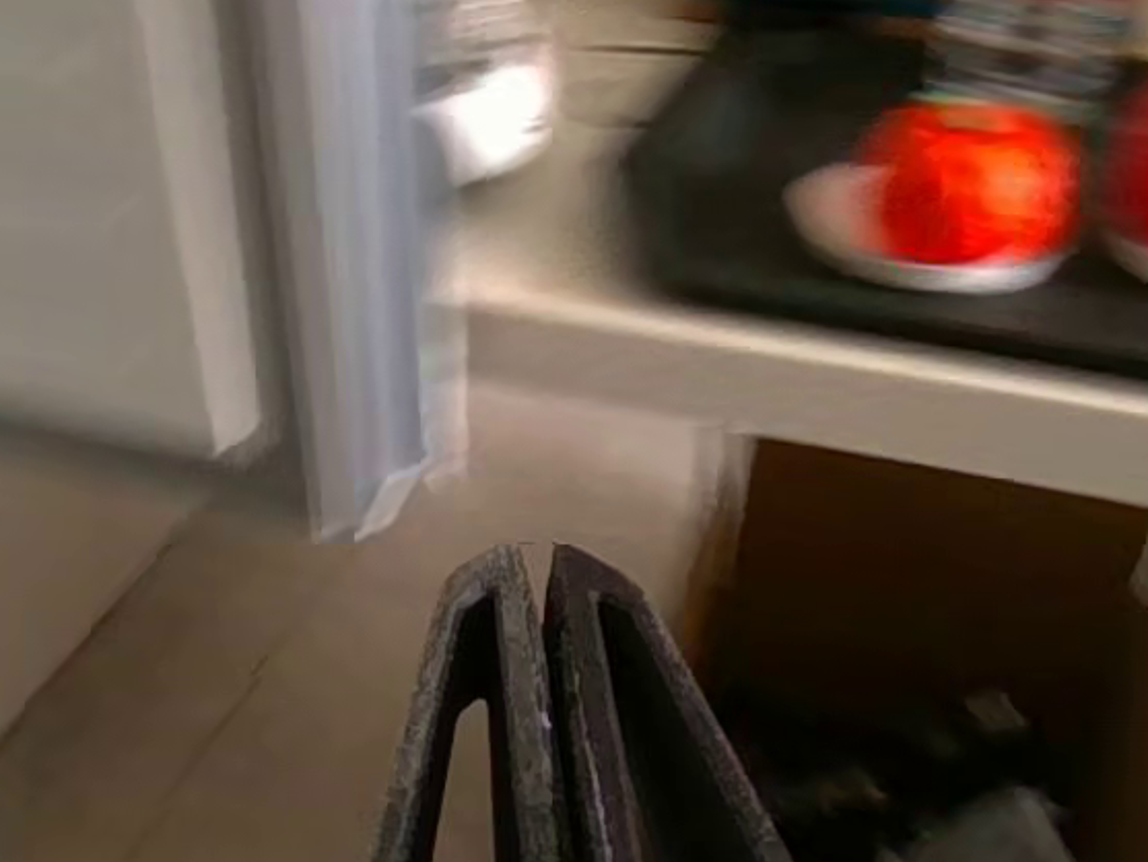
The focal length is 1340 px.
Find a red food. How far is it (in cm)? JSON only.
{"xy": [984, 166], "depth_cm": 51.9}
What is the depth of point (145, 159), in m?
0.44
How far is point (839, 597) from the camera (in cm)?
129.1
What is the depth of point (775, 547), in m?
1.30
